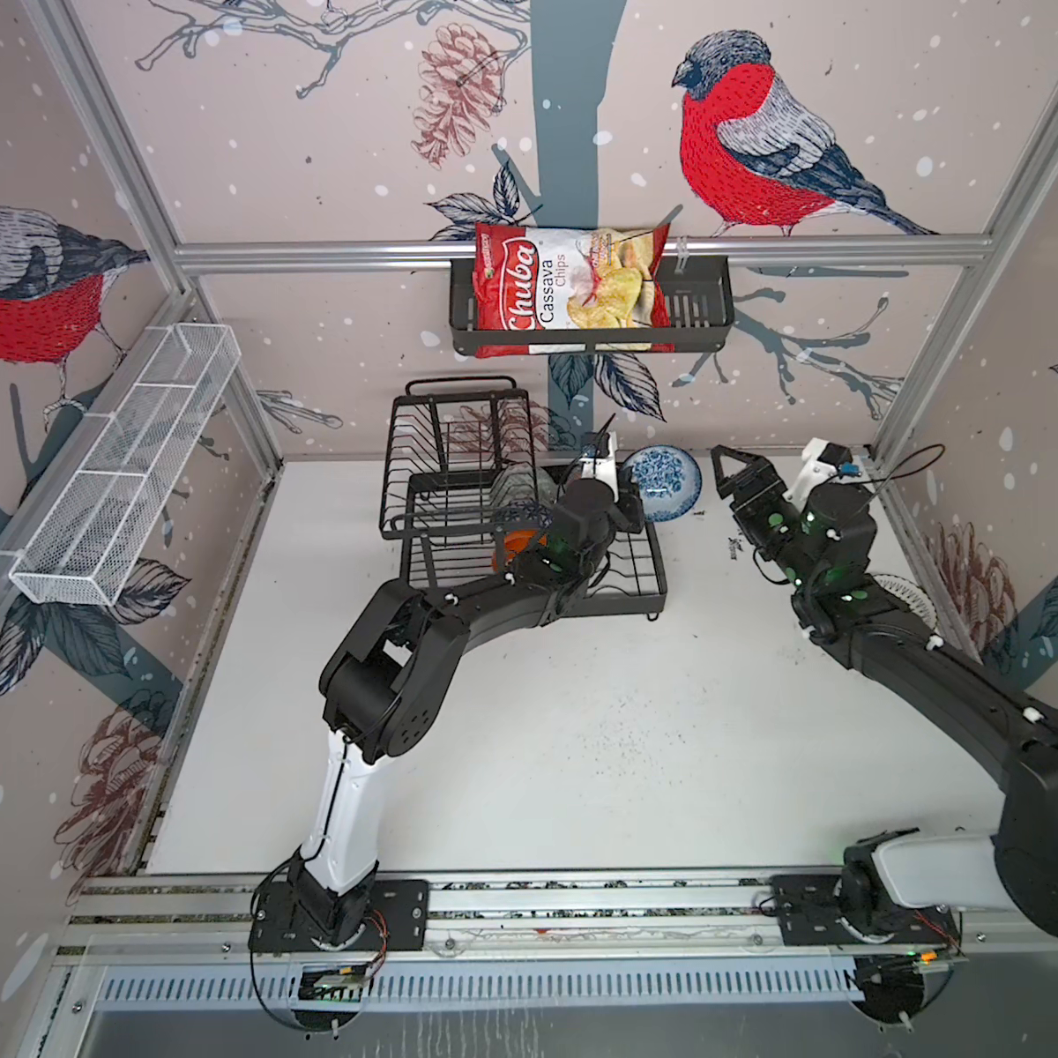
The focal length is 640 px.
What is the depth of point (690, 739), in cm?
89.1
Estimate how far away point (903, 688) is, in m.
0.565
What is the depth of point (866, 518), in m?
0.619
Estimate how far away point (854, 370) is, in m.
1.164
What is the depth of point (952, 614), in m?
1.072
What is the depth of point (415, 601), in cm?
57.8
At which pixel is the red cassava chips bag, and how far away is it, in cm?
(524, 278), 90.6 cm
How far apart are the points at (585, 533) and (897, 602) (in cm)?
32.3
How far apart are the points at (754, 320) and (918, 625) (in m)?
0.660
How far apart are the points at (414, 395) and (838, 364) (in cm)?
75.4
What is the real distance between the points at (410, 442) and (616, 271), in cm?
37.8
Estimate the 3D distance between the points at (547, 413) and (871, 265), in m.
0.590
